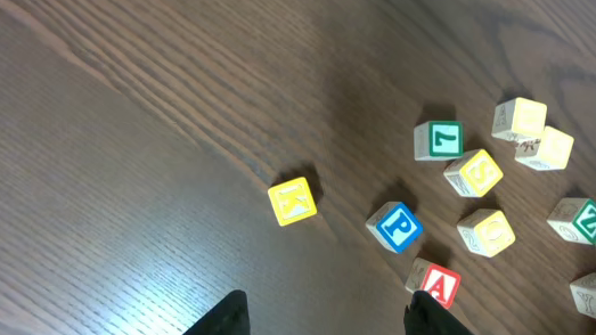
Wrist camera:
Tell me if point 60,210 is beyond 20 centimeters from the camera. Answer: Yep.
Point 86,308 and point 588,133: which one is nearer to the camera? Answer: Point 86,308.
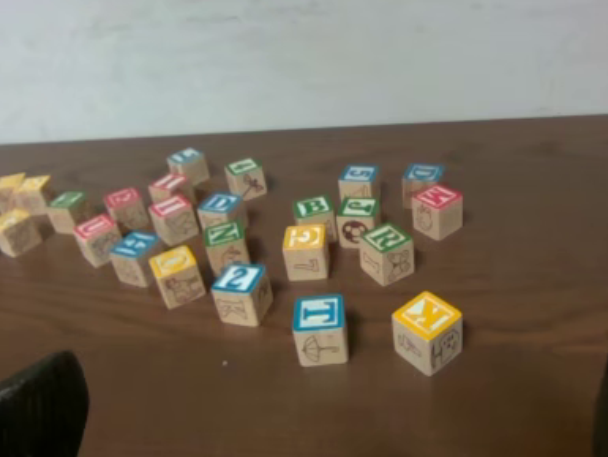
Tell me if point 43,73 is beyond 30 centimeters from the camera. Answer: Yep.
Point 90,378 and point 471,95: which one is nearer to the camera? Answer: Point 90,378.
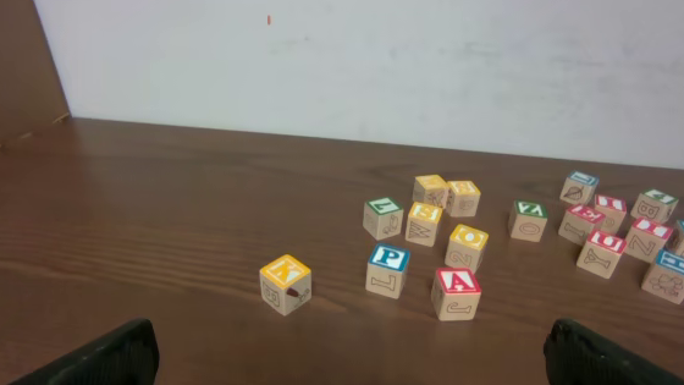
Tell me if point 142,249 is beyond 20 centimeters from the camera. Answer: Yep.
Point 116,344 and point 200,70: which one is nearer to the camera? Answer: Point 116,344.
